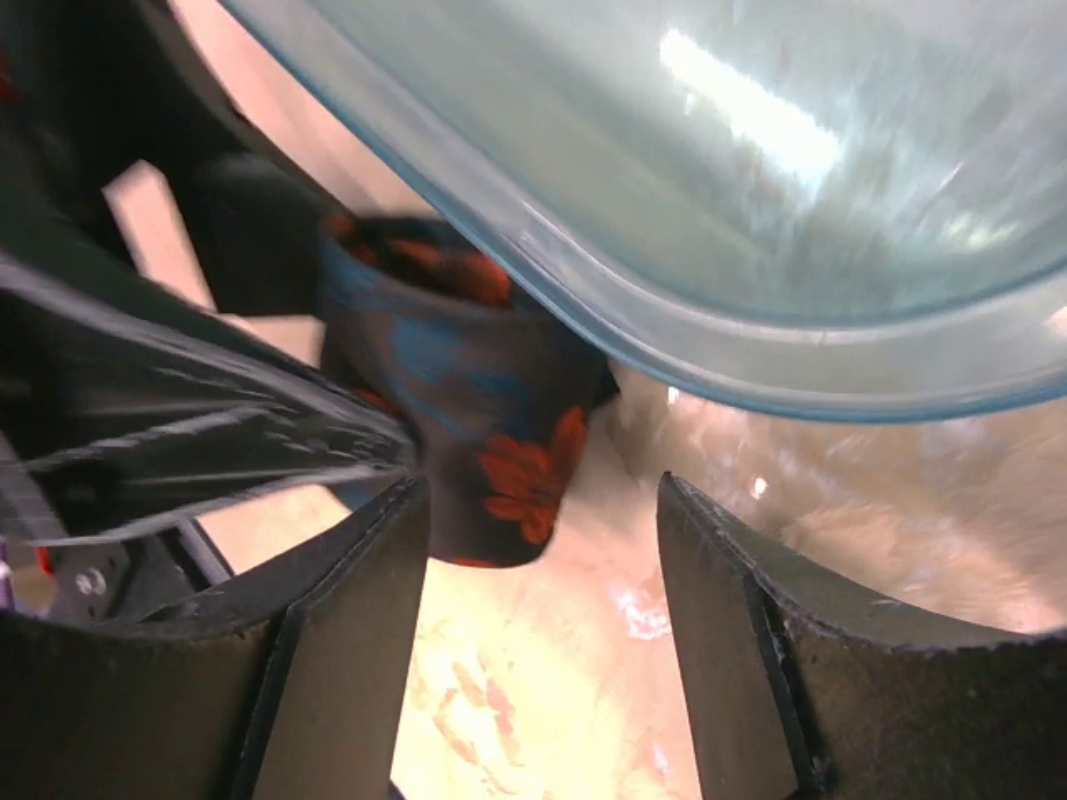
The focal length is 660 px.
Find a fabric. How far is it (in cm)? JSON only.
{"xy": [435, 337], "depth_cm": 15.0}
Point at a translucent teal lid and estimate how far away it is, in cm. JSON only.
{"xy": [794, 207], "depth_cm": 16.7}
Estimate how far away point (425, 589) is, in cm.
24.5
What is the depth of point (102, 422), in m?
0.138
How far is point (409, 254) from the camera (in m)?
0.182
